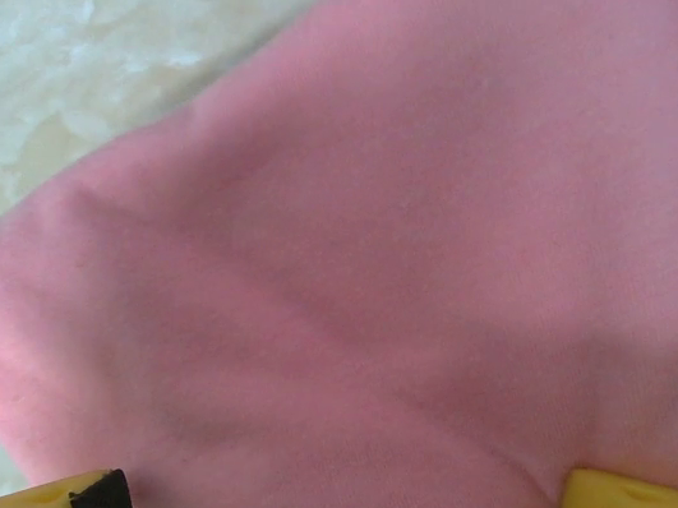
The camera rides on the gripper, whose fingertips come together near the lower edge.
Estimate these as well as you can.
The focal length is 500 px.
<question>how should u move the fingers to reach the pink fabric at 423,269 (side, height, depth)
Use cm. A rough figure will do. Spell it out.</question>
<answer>right: two centimetres, up: three centimetres, forward: three centimetres</answer>
